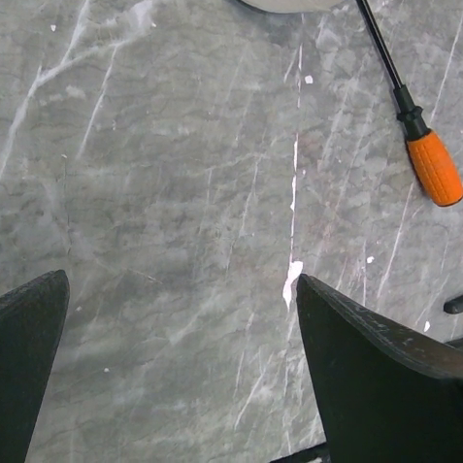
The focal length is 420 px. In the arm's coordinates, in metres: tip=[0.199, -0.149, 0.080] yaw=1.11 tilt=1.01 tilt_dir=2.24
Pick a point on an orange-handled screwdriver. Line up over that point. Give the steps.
Orange-handled screwdriver: at (434, 167)
Going straight down, the gripper lands at: (104, 264)
Gap right in the image ≈ 0.259 m
Gap up in the image ≈ 0.068 m
Image right, in the arm's axes = (cos(yaw), sin(yaw)) = (cos(1.11), sin(1.11)) = (0.445, 0.896)
Image up, in the arm's axes = (-sin(yaw), cos(yaw)) = (-0.896, 0.445)
Move = gap right · image right + gap up · image up = 0.259 · (0.445, 0.896) + 0.068 · (-0.896, 0.445) = (0.054, 0.262) m
Goal = tip + move = (0.199, -0.149) + (0.054, 0.262) = (0.253, 0.113) m
Distance to move = √(0.054² + 0.262²) = 0.268 m
Lined up already (within 0.02 m)? 0.268 ≥ 0.02, so no
